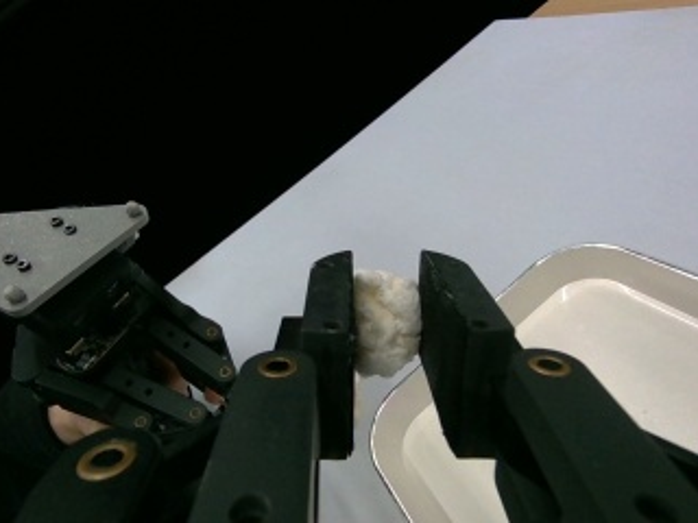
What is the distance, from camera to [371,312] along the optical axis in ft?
0.301

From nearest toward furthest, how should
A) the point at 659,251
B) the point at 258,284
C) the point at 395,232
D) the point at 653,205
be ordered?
the point at 659,251 → the point at 653,205 → the point at 395,232 → the point at 258,284

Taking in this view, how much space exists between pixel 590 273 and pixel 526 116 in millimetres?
189

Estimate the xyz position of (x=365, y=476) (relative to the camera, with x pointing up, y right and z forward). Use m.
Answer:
(-0.104, 0.008, 0.229)

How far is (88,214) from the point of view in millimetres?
183

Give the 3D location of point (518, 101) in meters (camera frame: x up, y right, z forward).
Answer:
(0.136, 0.143, 0.401)

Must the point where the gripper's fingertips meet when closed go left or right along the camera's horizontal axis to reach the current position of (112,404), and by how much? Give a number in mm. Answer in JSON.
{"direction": "left", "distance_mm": 107}

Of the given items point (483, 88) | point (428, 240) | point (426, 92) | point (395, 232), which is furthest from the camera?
point (426, 92)

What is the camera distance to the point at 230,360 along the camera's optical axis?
0.227 meters

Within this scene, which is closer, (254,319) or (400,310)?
(400,310)

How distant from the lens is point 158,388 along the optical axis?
0.690 ft

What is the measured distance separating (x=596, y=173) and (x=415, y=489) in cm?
21.4

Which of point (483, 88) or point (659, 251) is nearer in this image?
point (659, 251)

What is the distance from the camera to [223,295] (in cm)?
44.2

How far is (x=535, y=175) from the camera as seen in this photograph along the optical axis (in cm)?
32.0

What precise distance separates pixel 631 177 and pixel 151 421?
282mm

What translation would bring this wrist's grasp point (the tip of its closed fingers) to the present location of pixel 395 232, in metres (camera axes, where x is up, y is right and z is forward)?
(0.029, 0.028, 0.250)

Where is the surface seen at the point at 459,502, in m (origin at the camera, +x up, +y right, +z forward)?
(-0.099, 0.045, 0.195)

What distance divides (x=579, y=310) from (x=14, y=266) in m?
0.238

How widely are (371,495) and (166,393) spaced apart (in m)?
0.105

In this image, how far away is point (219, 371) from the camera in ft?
0.720

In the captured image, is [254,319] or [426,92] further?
[426,92]

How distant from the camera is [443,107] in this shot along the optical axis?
471mm

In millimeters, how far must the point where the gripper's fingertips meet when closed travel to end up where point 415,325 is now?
21

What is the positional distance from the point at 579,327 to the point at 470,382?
0.171 m

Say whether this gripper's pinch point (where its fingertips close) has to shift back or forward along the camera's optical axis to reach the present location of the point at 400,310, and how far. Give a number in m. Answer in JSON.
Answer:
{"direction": "back", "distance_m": 0.020}

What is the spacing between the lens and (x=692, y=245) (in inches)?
8.72
